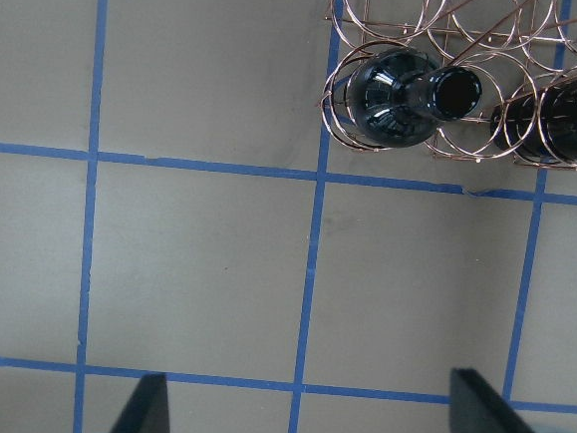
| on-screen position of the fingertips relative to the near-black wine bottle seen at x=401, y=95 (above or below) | below |
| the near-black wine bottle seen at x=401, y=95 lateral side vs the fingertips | right |
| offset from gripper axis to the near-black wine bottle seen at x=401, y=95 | right by 0.070 m and up by 0.115 m |
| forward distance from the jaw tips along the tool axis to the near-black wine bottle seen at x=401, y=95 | 0.148 m |
